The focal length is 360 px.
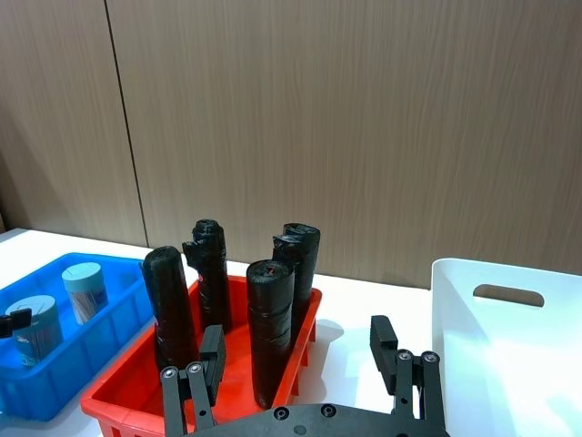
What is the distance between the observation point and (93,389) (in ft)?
1.062

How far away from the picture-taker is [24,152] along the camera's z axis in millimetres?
780

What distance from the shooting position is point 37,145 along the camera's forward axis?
2.494 ft

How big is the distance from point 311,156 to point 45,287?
45.9cm

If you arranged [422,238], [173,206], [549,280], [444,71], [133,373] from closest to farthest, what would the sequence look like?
1. [133,373]
2. [549,280]
3. [444,71]
4. [422,238]
5. [173,206]

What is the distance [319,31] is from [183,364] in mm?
481

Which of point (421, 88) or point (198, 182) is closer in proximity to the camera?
point (421, 88)

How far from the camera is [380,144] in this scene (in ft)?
1.799

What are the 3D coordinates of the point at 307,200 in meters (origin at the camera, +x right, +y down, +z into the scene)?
(0.032, -0.031, 0.618)

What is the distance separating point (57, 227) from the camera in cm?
83.0

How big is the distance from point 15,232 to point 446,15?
98.4cm

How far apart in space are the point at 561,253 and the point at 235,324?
1.605ft

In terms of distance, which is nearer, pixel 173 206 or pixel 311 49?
pixel 311 49

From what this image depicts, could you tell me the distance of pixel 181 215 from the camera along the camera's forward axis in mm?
712

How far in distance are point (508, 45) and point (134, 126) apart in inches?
24.25

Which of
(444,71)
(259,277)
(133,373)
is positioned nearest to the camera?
(259,277)

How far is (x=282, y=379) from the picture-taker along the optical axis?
336mm

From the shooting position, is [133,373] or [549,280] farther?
[549,280]

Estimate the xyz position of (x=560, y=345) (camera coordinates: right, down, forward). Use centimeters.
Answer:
(33.4, 15.6, 43.7)

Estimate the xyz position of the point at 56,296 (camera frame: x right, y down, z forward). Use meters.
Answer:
(-0.365, 0.122, 0.558)

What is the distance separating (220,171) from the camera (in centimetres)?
65.1

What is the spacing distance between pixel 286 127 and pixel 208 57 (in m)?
0.172

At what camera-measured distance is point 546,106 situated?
0.465 metres
